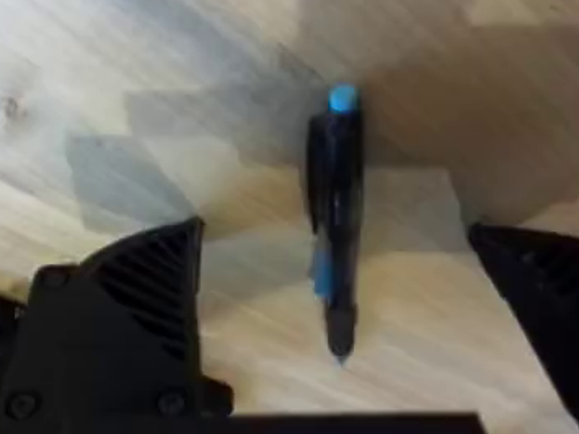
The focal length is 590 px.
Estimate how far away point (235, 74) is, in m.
0.159
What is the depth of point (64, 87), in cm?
16.3
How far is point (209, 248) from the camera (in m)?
0.208
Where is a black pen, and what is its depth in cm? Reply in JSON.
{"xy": [336, 222], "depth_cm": 18.0}
